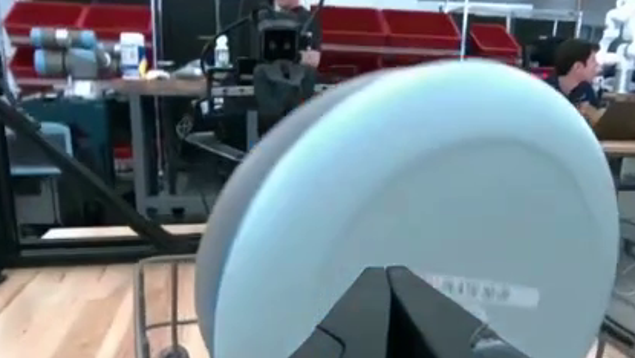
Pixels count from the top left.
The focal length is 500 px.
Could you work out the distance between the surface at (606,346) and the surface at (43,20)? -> 3.54 m.
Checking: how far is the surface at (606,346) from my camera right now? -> 0.51 m.
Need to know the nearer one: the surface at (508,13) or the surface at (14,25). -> The surface at (14,25).
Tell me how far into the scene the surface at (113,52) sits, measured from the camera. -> 2.68 m.
